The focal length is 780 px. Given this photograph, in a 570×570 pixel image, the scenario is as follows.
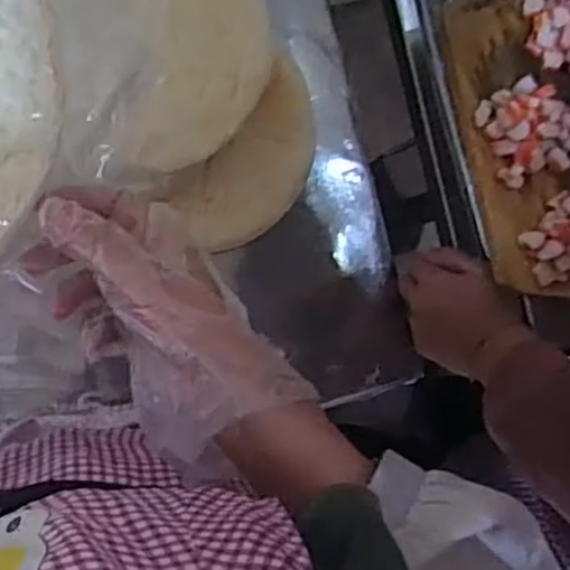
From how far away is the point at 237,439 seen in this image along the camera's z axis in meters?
0.371

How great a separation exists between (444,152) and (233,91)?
18.0cm

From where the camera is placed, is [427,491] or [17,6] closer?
[17,6]

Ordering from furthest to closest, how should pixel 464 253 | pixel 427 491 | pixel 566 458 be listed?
1. pixel 464 253
2. pixel 566 458
3. pixel 427 491

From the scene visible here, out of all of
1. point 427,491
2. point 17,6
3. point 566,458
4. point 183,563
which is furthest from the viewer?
point 566,458

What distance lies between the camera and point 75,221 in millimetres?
359

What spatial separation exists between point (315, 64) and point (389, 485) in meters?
0.413

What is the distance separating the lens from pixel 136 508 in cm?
29.7

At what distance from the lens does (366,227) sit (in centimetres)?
69.9

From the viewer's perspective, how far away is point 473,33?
24.82 inches

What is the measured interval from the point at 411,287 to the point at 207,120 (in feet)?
0.703

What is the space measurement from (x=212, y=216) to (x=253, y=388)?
0.307m

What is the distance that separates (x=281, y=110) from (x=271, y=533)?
1.491ft

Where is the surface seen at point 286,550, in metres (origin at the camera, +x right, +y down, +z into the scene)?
(0.000, 0.094, 0.269)

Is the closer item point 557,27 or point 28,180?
point 28,180

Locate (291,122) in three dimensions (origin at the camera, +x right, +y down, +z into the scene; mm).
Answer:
(4, -133, 665)

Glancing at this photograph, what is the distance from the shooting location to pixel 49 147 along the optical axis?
0.361 m

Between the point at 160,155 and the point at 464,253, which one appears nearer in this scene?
the point at 160,155

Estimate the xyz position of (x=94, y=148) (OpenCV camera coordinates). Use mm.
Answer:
(-97, -69, 395)

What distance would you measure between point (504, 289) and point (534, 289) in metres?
0.022

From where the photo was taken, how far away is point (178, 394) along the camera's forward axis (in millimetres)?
368

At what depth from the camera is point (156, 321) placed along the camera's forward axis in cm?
35.8

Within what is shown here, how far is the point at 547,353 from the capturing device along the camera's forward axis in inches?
21.94
